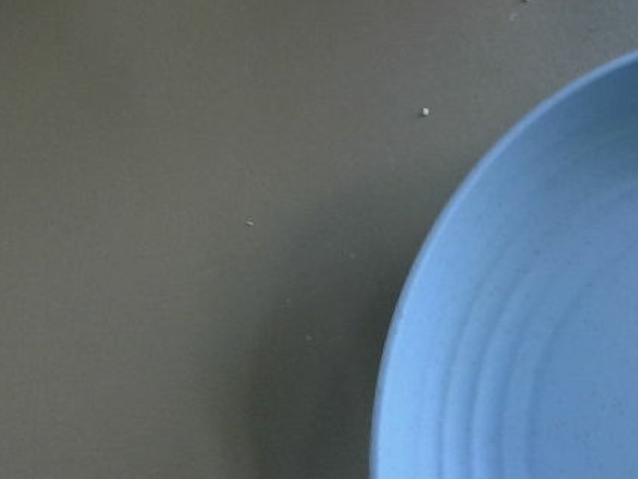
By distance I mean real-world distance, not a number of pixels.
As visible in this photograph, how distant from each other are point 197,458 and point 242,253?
5.6 centimetres

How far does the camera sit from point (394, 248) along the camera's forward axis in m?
0.20

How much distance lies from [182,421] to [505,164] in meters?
0.11

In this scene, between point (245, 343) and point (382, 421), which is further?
point (245, 343)

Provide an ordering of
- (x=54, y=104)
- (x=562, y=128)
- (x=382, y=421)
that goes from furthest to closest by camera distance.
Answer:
(x=54, y=104), (x=562, y=128), (x=382, y=421)

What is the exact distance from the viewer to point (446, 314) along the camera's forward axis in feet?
0.58

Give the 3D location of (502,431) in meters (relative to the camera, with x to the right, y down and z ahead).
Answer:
(0.049, 0.051, 0.182)

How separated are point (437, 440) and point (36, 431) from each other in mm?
102

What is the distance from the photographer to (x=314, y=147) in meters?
0.20

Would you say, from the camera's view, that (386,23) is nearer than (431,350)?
No

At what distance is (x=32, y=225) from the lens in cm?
19.2

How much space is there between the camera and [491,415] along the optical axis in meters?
0.18

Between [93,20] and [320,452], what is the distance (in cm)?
13.6

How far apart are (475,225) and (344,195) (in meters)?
0.04

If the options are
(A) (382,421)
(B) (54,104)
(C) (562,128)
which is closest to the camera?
(A) (382,421)

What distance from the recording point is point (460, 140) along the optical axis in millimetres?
204

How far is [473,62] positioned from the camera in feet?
0.68

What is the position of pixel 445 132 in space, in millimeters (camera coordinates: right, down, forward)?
(37, -31, 204)

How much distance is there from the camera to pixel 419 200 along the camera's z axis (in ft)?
0.66

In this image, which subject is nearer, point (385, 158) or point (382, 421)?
point (382, 421)

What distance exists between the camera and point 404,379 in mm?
169

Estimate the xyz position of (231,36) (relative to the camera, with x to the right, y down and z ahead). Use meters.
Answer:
(-0.025, -0.058, 0.206)

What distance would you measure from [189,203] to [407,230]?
2.40 inches
